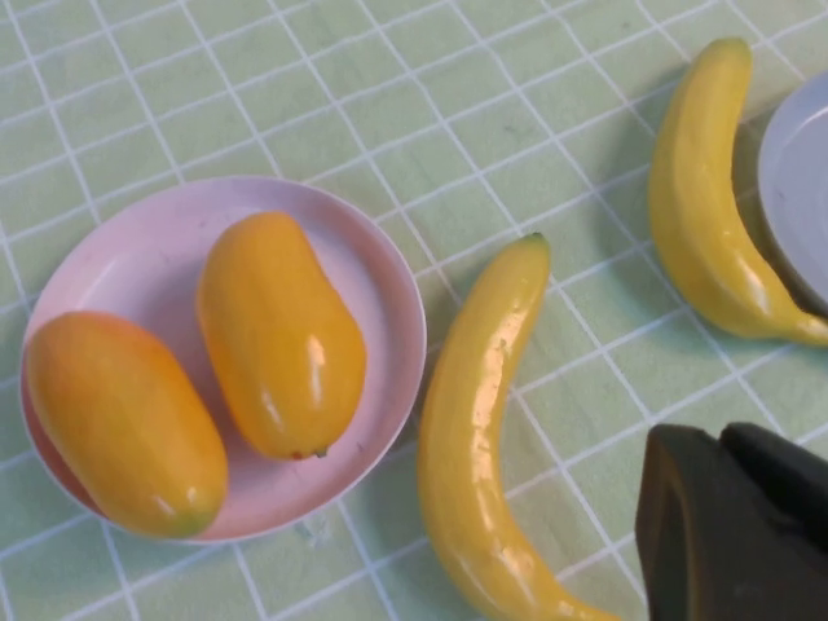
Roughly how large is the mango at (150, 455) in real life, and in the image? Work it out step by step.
Actual size ≈ 10.6 cm
Edge pixels: (58, 317), (201, 531)
Size in pixels = √((201 − 58)² + (531 − 317)²) = 257 px
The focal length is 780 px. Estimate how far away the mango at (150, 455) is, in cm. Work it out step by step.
Distance = focal length × actual size ÷ size in pixels = 780 × 10.6 ÷ 257 = 32.2 cm
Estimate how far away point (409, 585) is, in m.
0.328
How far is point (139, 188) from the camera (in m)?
0.425
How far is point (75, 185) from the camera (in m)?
0.427
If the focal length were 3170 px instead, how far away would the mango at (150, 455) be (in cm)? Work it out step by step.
Distance = focal length × actual size ÷ size in pixels = 3170 × 10.6 ÷ 257 = 130.7 cm
